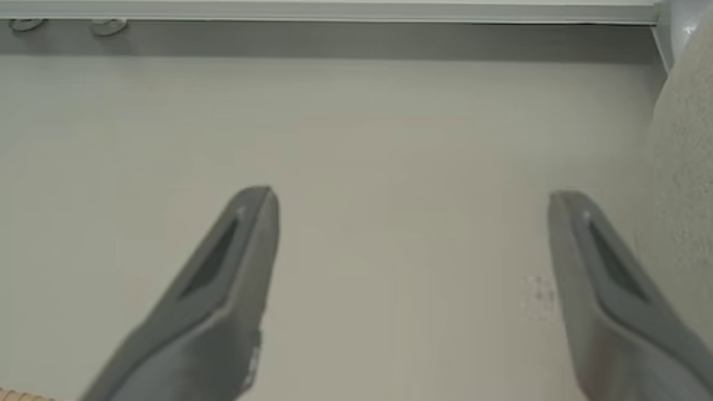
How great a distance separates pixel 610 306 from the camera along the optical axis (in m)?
0.084

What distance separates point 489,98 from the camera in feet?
2.045

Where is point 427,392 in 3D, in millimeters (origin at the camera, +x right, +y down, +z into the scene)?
(47, 125, 453)

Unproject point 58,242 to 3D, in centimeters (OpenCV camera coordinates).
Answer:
(-23.5, 3.3, 55.1)

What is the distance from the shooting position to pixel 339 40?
69.3 centimetres

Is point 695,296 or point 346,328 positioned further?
point 346,328

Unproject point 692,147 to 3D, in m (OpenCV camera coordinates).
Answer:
(0.147, -0.023, 0.289)

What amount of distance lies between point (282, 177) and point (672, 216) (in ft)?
1.121

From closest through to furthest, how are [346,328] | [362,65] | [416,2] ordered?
[346,328], [416,2], [362,65]

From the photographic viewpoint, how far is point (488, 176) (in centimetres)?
56.5

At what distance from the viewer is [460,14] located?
1.958 feet

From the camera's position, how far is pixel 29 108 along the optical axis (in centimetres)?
65.3

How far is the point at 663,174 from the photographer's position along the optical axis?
1.057ft

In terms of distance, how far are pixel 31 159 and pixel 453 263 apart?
384 millimetres

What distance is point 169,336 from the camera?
8.2 centimetres

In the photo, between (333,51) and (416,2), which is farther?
(333,51)

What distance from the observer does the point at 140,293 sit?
51.5cm

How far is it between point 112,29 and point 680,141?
603 millimetres

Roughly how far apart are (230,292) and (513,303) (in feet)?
1.394

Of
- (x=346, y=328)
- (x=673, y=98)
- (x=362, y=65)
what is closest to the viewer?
(x=673, y=98)

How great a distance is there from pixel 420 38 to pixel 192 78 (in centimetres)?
23.3

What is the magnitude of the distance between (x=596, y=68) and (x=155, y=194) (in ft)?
1.383
